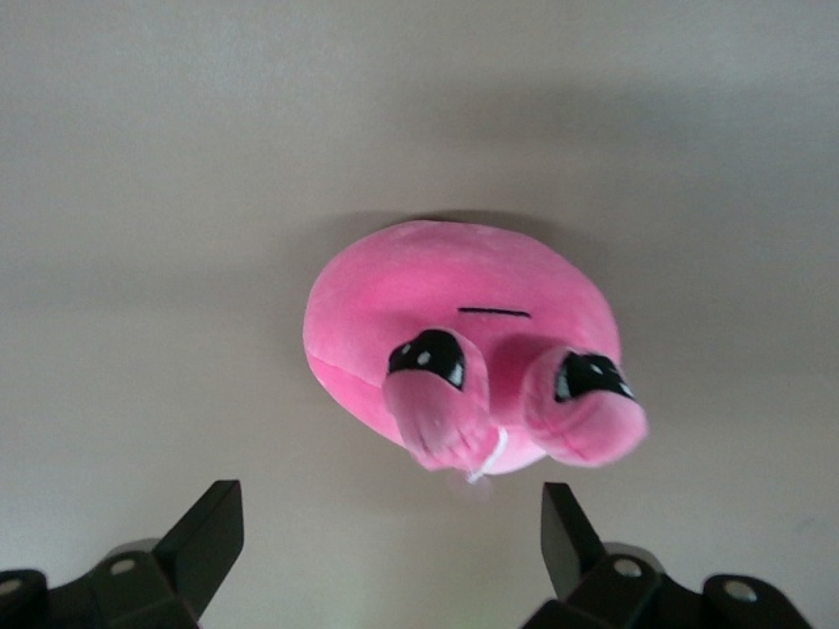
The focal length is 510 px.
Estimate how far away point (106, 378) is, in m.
0.405
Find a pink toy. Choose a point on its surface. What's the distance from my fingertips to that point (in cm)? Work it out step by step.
Where the fingertips would meet: pixel (391, 512), depth ~ 16.4 cm
Pink toy: pixel (459, 347), depth ~ 21.1 cm
Forward = object depth - fingertip depth = 21.1 - 16.4 = 4.7 cm
Right of the fingertips ~ 2.5 cm
Down from the fingertips ~ -5.1 cm
Distance = sqrt(forward**2 + right**2 + down**2) = sqrt(4.7**2 + 2.5**2 + (-5.1)**2) = 7.4 cm
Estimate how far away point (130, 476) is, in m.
0.448
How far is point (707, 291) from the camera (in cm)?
38.1
